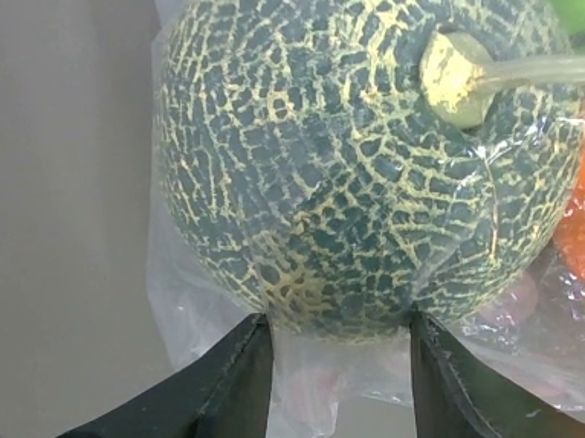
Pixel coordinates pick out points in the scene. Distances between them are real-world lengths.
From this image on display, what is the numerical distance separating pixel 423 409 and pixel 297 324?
0.038 metres

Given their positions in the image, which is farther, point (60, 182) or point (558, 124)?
point (60, 182)

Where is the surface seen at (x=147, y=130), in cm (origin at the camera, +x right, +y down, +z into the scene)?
(-5.6, -3.4, 23.8)

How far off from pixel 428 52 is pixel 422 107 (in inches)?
0.45

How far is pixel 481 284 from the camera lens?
0.143 meters

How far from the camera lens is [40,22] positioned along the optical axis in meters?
0.239

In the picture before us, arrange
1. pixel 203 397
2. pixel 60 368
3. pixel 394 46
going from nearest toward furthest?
1. pixel 203 397
2. pixel 394 46
3. pixel 60 368

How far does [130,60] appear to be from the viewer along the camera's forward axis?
239 millimetres

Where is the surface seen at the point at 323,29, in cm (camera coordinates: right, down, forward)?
(0.7, -3.9, 12.7)

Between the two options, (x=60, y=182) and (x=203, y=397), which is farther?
(x=60, y=182)

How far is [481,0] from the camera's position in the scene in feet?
0.430

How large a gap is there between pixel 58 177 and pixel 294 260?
0.139 m

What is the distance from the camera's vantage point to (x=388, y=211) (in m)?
0.128

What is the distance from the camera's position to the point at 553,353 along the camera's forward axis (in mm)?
221

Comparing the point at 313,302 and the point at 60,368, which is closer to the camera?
the point at 313,302

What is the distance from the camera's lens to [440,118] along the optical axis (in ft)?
0.414

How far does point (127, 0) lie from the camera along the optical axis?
0.784ft

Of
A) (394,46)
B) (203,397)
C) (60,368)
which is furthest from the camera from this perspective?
(60,368)

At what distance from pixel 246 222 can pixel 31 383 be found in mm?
151

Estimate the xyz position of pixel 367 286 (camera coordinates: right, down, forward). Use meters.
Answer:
(0.017, 0.016, 0.136)

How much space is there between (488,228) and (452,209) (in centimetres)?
1.1

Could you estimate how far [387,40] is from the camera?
0.410 ft

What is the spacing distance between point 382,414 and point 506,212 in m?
0.132
